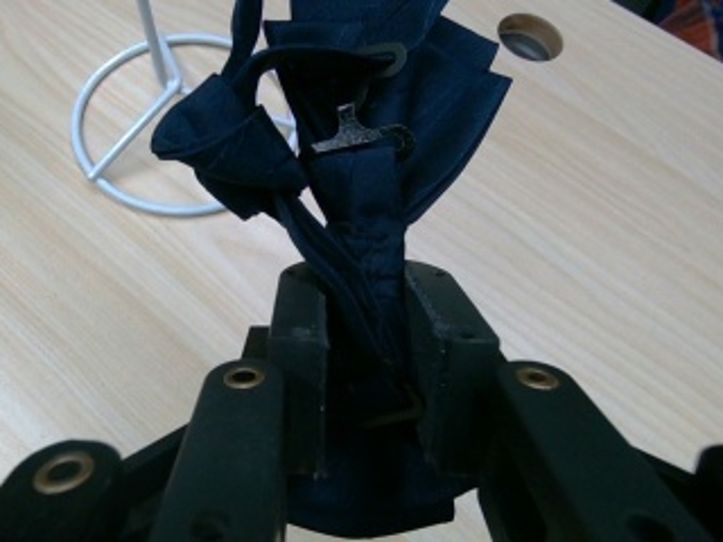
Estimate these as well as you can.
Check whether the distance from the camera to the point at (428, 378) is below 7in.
Yes

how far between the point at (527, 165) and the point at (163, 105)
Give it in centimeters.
About 22.7cm

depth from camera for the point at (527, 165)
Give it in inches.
About 12.7in

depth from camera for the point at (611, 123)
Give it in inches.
About 13.7in

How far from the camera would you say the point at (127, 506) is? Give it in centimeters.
About 5.8cm

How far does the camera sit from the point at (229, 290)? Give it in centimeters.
About 25.5cm

